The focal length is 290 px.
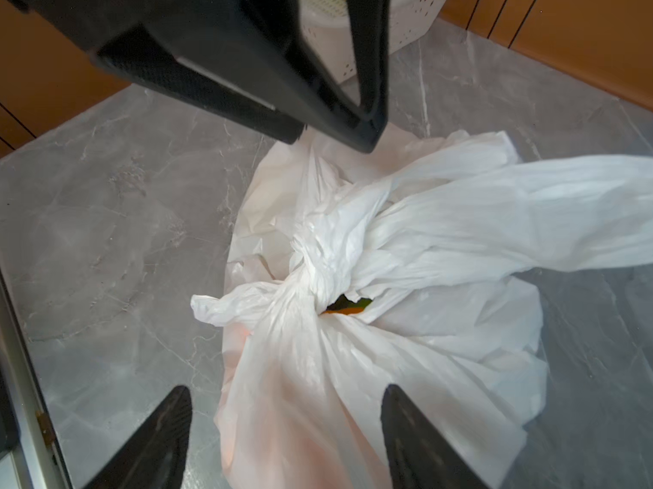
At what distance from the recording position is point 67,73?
0.38 m

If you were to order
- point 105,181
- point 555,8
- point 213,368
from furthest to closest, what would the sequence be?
point 555,8 > point 105,181 > point 213,368

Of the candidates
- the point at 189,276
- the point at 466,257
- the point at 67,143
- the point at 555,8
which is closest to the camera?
the point at 466,257

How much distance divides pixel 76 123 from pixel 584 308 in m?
0.65

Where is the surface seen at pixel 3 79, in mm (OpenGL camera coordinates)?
(-454, 218, -338)

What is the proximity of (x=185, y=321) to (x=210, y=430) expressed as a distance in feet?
0.30

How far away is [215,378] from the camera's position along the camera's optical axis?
0.823 ft

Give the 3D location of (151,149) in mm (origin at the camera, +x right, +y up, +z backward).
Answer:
(-241, 123, -363)

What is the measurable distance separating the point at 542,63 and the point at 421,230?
477 millimetres

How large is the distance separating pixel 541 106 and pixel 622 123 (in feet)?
0.28

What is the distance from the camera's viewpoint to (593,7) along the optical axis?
0.41m

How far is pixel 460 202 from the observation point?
4.75 inches

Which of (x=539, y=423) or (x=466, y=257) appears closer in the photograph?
(x=466, y=257)

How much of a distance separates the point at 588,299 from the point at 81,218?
539 millimetres

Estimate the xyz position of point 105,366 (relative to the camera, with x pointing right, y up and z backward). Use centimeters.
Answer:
(-20.8, -10.8, -24.9)

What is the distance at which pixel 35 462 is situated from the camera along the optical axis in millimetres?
217

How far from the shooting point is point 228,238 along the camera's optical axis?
31.0 centimetres

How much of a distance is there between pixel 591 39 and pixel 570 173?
47.5 cm

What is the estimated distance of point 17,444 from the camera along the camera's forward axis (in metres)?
0.22

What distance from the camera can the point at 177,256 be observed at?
298 mm

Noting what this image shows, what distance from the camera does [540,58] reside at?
1.554ft

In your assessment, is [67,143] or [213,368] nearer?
[213,368]

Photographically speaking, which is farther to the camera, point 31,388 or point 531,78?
point 531,78
